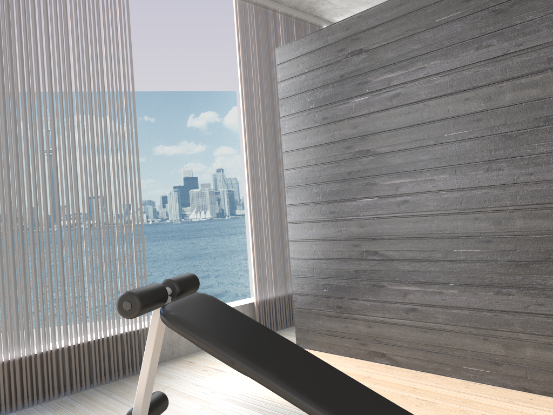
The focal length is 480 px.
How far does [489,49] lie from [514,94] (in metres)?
0.27

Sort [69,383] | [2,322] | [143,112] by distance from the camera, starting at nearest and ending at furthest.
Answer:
[2,322] → [69,383] → [143,112]

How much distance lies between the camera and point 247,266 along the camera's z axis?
32912mm

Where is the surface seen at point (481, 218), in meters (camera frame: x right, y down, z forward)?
(1.05, 0.06, 2.44)

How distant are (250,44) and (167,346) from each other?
2.42 m

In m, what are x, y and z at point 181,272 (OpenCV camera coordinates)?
(-6.30, 4.29, 31.82)

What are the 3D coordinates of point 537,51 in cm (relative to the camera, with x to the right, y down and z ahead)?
(122, -73, 223)

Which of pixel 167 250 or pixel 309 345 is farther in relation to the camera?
pixel 167 250

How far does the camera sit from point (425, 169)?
105 inches

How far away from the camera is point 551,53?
2.19 meters

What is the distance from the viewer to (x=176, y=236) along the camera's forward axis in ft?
104

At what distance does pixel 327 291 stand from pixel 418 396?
971 millimetres

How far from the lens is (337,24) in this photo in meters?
3.05

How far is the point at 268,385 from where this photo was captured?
1.34m

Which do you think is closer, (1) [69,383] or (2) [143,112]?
(1) [69,383]

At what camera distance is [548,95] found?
2.21 m

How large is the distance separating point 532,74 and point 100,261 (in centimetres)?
256

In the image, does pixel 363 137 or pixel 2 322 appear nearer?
pixel 2 322

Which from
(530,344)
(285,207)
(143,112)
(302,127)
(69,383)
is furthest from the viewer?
(143,112)

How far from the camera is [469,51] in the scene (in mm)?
2459

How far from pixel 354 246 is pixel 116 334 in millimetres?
1610

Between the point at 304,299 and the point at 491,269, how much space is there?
1.32 m

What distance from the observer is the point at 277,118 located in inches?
160
